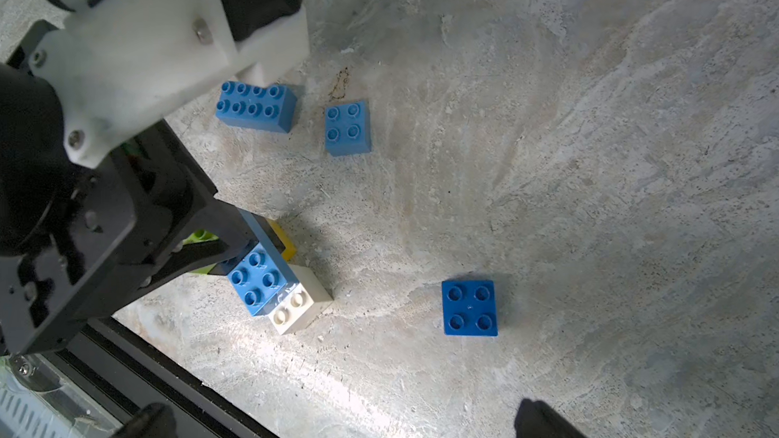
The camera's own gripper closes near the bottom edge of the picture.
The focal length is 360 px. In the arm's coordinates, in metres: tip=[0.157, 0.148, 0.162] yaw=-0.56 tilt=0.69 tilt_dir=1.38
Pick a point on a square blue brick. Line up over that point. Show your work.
Square blue brick: at (469, 297)
Spot straight below the gripper: (407, 336)
Gap right in the image ≈ 0.042 m
Gap up in the image ≈ 0.026 m
Image right, in the arm's axes = (cos(yaw), sin(yaw)) = (cos(-0.56), sin(-0.56)) = (0.847, -0.531)
Image up, in the arm's axes = (-sin(yaw), cos(yaw)) = (0.531, 0.847)
Move = gap right × image right + gap up × image up = 0.042 × (0.847, -0.531) + 0.026 × (0.531, 0.847) = (0.049, 0.000) m
Goal = tip + move = (0.157, 0.148) + (0.049, 0.000) = (0.206, 0.148) m
Distance to move = √(0.049² + 0.000²) = 0.049 m
Lined up before the move (within 0.02 m)? 0.049 ≥ 0.02, so no
